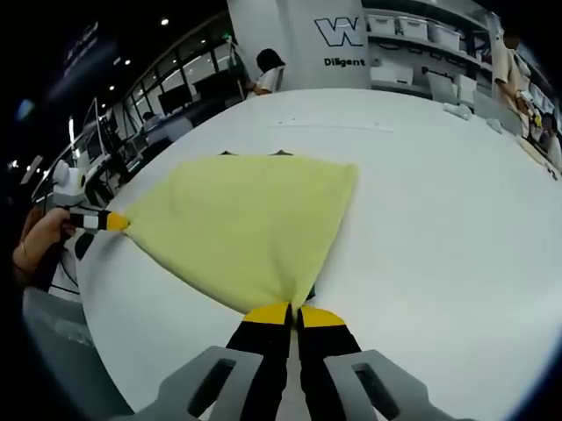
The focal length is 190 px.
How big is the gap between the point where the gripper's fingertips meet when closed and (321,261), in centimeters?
3.0

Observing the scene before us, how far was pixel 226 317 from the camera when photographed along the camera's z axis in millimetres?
130

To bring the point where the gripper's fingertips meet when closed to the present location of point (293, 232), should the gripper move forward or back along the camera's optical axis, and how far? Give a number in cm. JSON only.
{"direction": "forward", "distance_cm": 3.7}

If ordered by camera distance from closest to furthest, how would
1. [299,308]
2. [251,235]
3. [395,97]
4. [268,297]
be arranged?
[299,308] → [268,297] → [251,235] → [395,97]

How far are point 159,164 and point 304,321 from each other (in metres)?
0.59

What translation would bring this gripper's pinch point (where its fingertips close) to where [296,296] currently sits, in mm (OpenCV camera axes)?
(-7, -2, -5)

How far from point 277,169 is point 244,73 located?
246.6cm

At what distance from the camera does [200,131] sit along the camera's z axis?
587 mm

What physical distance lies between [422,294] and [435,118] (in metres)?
0.56

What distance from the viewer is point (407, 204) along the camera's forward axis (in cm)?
17.6

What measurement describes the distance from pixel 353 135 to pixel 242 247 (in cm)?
28.5

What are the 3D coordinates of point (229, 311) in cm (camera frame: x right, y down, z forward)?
(-5.0, 7.5, 13.3)

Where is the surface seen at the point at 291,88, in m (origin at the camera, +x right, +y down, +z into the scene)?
(0.006, -1.866, 2.144)

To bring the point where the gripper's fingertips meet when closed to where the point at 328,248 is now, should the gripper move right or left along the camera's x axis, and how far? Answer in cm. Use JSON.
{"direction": "right", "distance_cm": 2.0}

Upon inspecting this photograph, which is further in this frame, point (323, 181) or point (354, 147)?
point (354, 147)

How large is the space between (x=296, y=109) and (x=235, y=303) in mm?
558

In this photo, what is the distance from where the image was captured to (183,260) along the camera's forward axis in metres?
0.17

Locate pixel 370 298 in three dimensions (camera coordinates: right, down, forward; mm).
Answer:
(60, 59, 122)

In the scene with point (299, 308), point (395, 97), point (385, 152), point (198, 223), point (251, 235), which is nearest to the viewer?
point (299, 308)

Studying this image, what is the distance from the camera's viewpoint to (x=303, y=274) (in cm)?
13.5

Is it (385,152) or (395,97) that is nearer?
(385,152)

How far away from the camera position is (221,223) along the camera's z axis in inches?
7.50

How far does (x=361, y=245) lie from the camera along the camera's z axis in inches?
6.13

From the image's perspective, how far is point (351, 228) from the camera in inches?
6.68

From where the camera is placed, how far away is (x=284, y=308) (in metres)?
0.10

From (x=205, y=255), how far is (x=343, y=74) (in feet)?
8.63
